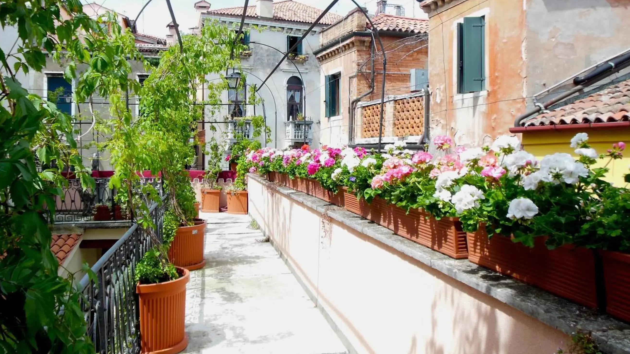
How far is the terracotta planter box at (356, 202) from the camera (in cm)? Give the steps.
Edge pixels: (342, 187), (368, 218)
True span ≈ 39.3 cm
Span in pixels = √((368 − 342)² + (218 − 187)²) = 40 px
Focal length ≈ 470 px
Distance from the camera = focal length × true span / span in pixels = 470 × 39.3 / 40 = 461.8 cm
